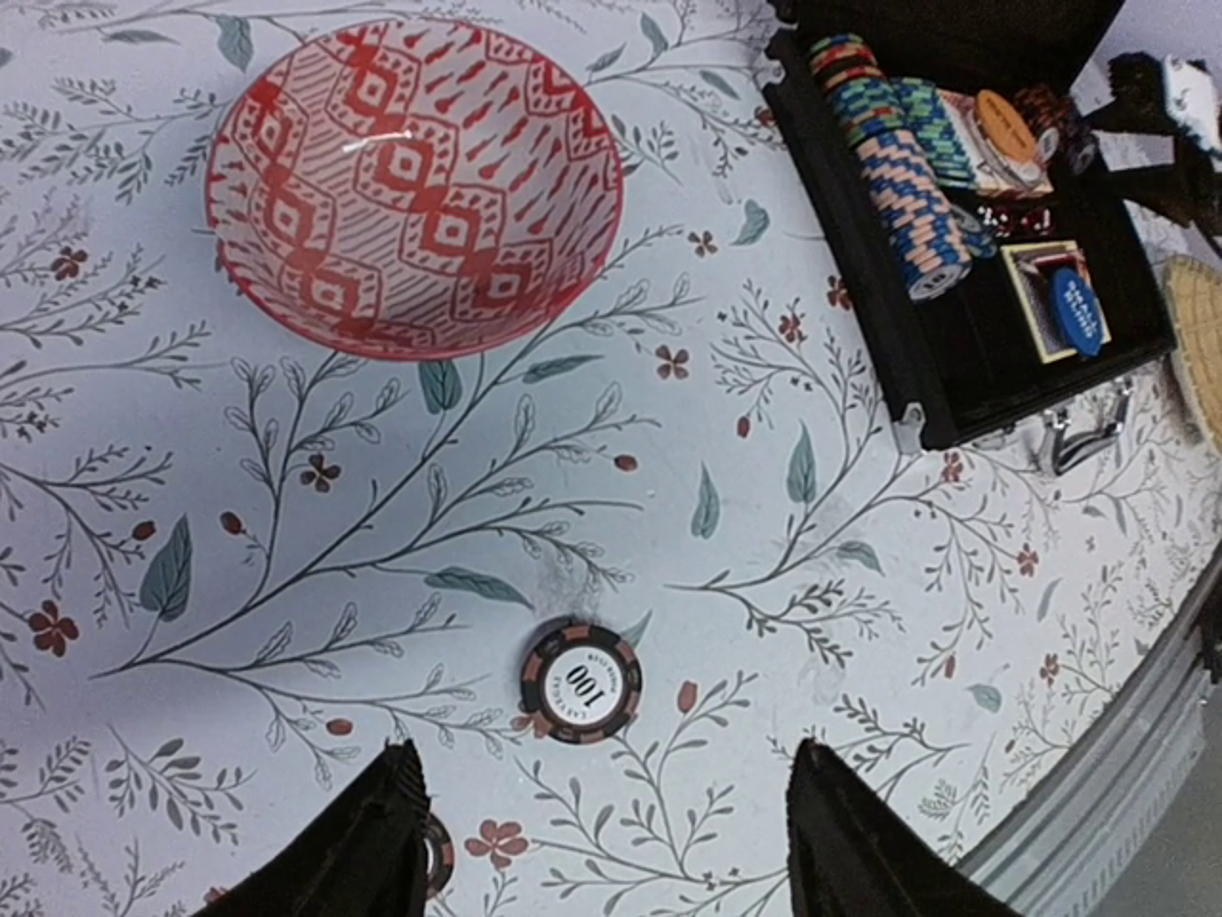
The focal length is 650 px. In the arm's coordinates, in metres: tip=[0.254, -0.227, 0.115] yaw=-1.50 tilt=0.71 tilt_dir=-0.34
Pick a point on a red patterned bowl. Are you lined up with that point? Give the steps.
Red patterned bowl: pixel (417, 180)
Going straight down, the gripper lands at: (494, 677)
Gap right in the picture ≈ -0.035 m
Gap up in the picture ≈ 0.164 m
Picture right, in the arm's axes = (cos(yaw), sin(yaw)) = (cos(-1.50), sin(-1.50)) = (0.071, -0.997)
Picture up, in the arm's axes = (-sin(yaw), cos(yaw)) = (0.997, 0.071)
Move = gap right · picture right + gap up · picture up = -0.035 · (0.071, -0.997) + 0.164 · (0.997, 0.071) = (0.161, 0.047) m
New position = tip + move = (0.254, -0.227) + (0.161, 0.047) = (0.415, -0.180) m
Length of the move = √(0.161² + 0.047²) = 0.168 m
Lined up (within 0.02 m)? 0.168 ≥ 0.02, so no
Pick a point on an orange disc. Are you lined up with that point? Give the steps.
Orange disc: pixel (1003, 125)
Going straight down, the gripper lands at: (494, 677)
Gap right in the picture ≈ 0.258 m
Gap up in the picture ≈ 0.266 m
Picture right, in the arm's axes = (cos(yaw), sin(yaw)) = (cos(-1.50), sin(-1.50)) = (0.071, -0.997)
Picture up, in the arm's axes = (-sin(yaw), cos(yaw)) = (0.997, 0.071)
Move = gap right · picture right + gap up · picture up = 0.258 · (0.071, -0.997) + 0.266 · (0.997, 0.071) = (0.284, -0.238) m
New position = tip + move = (0.254, -0.227) + (0.284, -0.238) = (0.538, -0.465) m
Length of the move = √(0.284² + (-0.238)²) = 0.371 m
Lined up (within 0.02 m)? 0.371 ≥ 0.02, so no
